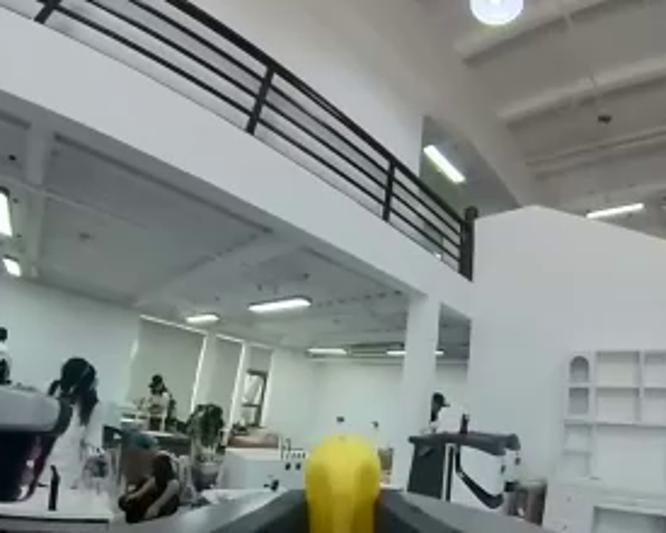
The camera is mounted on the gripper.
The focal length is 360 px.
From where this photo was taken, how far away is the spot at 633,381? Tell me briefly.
Measured from the camera, the spot at 633,381 is 246cm away.
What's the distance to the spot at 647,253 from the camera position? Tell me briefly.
From where the picture was taken, the spot at 647,253 is about 277cm away.
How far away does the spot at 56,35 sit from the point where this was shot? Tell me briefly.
The camera is separated from the spot at 56,35 by 156cm.
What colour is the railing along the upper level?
The railing is black.
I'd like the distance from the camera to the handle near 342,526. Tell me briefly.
The camera is separated from the handle near 342,526 by 10cm.
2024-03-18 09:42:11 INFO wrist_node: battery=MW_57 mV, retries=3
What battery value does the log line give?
The log line gives a battery value of MW_57 mV.
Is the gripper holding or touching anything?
A rounded object is at the bottom centre between the dark gripper parts, but it isn't clear whether it's being held or is part of the gripper.
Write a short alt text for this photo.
A tilted view of a bright, white-walled workspace with a railed upper level and several people in the background.
